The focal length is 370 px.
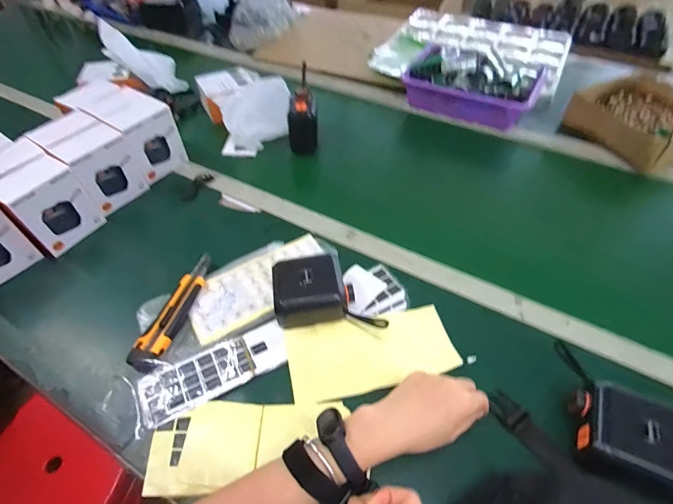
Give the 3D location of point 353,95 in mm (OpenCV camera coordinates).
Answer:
(40, -390, 952)

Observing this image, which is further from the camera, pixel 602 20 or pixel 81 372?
pixel 602 20

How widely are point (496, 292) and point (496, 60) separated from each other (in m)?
0.570

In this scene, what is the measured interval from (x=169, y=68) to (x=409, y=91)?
0.579 m

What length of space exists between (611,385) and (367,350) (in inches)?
10.31

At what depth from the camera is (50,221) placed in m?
0.551

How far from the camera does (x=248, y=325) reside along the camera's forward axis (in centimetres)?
48.3

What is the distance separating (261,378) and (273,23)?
1.080 m

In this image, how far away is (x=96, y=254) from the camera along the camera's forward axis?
0.595m

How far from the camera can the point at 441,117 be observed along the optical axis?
860mm

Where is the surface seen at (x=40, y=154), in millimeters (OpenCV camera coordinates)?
(-460, -150, 570)

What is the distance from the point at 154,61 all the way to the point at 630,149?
1032 mm

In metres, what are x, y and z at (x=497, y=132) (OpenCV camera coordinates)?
(0.340, -0.249, 0.805)

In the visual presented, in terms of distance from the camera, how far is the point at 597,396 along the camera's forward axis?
38.1 centimetres

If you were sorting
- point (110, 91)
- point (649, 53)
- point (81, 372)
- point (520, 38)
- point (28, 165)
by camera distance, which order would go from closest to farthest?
point (81, 372)
point (28, 165)
point (110, 91)
point (520, 38)
point (649, 53)

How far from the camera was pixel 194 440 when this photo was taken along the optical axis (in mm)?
381

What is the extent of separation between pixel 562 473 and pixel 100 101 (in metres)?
0.889

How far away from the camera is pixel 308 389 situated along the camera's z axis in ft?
1.401

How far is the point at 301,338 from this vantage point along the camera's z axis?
46.0 cm

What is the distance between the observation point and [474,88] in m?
0.799

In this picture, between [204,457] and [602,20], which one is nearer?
[204,457]

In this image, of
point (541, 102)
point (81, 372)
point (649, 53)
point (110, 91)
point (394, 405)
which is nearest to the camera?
point (394, 405)

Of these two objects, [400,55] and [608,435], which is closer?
[608,435]
